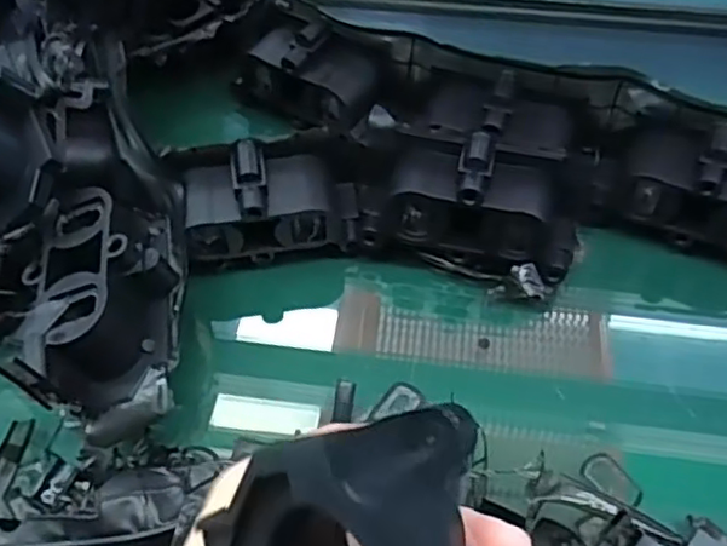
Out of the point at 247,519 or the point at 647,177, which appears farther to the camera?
the point at 647,177

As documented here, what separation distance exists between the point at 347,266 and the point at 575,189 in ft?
0.385

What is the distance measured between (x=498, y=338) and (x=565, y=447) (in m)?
0.146

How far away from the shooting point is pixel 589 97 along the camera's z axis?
0.365 meters

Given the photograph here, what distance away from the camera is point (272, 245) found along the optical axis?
355 mm

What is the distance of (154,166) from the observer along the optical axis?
338 millimetres

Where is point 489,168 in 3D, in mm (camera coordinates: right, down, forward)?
(56, -46, 330)

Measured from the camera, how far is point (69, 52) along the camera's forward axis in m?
0.333

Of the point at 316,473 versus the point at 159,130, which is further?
the point at 159,130

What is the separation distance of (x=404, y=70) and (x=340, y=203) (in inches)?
3.33

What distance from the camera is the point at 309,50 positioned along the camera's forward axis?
0.392 metres

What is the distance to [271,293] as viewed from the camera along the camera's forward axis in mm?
390

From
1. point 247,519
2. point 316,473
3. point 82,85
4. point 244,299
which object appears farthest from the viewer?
point 244,299

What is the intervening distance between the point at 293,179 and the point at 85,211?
93 mm

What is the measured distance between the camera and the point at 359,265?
379 mm

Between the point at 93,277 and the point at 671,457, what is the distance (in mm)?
587

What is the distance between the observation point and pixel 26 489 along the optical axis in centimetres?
29.7

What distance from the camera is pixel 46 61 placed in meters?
0.328

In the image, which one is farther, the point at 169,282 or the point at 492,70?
the point at 492,70

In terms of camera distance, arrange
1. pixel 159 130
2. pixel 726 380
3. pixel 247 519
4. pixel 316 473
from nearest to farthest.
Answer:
pixel 316 473 < pixel 247 519 < pixel 159 130 < pixel 726 380

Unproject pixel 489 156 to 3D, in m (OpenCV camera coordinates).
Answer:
(0.056, -0.052, 0.332)

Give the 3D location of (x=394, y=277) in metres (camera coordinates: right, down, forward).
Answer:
(0.016, 0.002, 0.379)
